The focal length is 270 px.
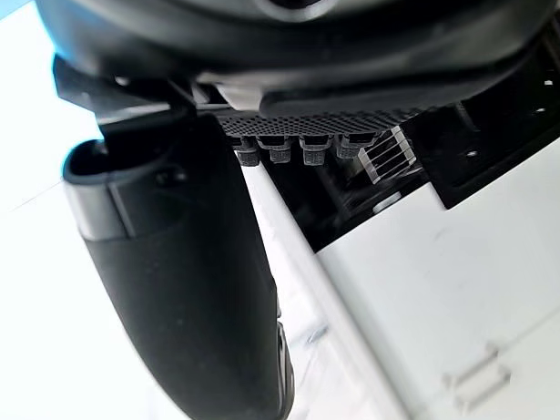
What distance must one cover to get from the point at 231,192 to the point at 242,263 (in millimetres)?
16

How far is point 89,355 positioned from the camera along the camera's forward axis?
1.942 ft

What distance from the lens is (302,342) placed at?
20.22 inches

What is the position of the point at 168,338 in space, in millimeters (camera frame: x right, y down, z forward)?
(-23, 27, 58)

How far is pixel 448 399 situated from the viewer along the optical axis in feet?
1.749

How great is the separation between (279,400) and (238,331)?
34 millimetres

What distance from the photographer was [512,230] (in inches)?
22.46

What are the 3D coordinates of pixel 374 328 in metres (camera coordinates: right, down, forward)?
(0.188, 0.236, 0.539)

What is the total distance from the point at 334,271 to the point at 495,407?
0.437m

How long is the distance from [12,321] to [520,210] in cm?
110.7

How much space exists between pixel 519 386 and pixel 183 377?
782 mm

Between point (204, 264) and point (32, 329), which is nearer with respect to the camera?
point (204, 264)

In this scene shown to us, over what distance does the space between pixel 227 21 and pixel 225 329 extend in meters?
0.057

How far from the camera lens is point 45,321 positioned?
595mm

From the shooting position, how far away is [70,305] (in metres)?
0.598

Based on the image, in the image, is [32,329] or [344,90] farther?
[32,329]

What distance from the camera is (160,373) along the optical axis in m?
0.063

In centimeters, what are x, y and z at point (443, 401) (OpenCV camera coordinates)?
(32.8, 38.3, 53.3)

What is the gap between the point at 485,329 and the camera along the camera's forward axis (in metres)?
0.552

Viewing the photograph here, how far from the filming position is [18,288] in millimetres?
598
